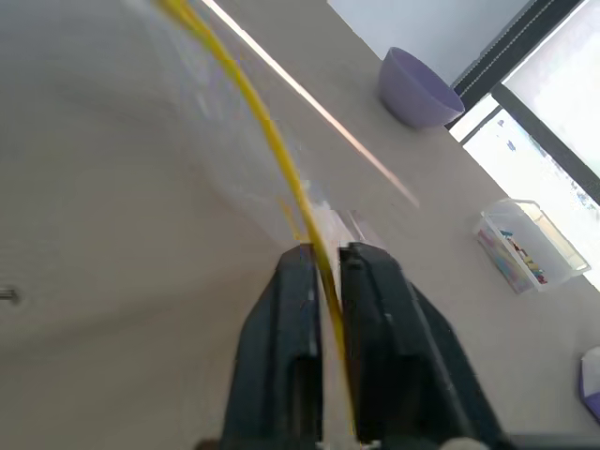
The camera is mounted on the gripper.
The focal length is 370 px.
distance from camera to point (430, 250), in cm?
34.7 cm
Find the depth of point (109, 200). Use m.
0.194 m
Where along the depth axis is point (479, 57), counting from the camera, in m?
0.742 m
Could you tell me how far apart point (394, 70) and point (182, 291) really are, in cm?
41.8 cm
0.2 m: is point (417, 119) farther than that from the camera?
yes
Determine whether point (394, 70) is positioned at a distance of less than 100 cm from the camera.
yes
